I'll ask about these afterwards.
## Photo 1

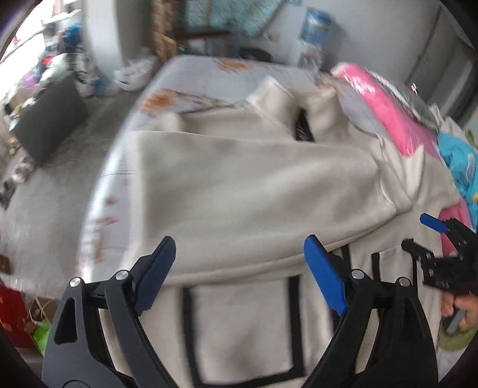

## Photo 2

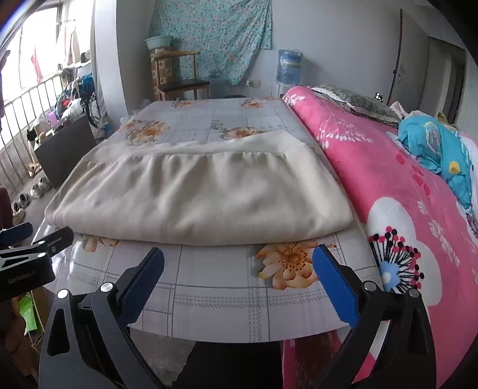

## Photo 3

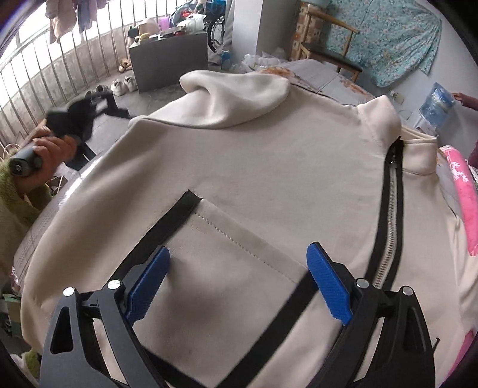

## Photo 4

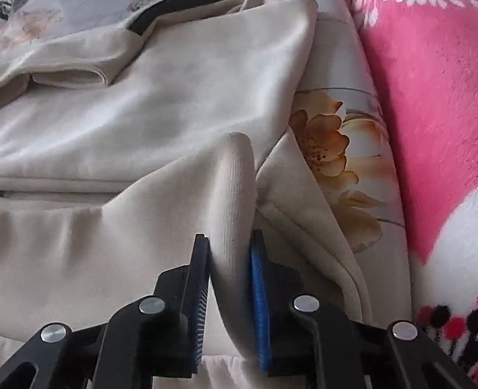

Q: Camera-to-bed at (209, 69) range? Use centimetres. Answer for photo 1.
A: 38.6 centimetres
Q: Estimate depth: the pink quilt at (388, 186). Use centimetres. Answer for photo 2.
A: 26.0 centimetres
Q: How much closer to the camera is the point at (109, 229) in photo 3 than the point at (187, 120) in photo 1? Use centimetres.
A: 13.3 centimetres
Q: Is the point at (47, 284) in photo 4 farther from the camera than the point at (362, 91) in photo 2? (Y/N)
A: N
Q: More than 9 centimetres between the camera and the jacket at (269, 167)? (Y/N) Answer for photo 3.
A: Y
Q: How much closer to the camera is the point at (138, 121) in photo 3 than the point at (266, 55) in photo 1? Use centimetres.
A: 114.2 centimetres
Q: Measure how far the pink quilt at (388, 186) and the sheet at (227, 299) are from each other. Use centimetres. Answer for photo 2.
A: 33.6 centimetres
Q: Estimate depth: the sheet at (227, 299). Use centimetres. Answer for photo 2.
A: 17.5 centimetres
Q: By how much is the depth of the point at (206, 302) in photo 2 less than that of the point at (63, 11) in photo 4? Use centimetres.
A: 22.6 centimetres
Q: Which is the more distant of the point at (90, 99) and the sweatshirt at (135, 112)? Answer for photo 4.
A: The point at (90, 99)
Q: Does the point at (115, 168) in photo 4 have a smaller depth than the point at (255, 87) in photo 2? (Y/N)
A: Y
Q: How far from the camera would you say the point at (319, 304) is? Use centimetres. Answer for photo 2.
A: 16.5 centimetres
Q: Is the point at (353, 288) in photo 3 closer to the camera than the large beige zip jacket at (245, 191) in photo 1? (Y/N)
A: Y
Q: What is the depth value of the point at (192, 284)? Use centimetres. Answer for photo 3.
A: 10.8 centimetres
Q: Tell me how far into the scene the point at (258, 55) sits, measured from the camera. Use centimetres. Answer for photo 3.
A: 122.6 centimetres
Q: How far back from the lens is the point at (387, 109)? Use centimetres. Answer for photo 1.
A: 39.6 centimetres
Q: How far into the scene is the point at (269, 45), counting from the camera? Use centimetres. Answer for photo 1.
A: 138.3 centimetres
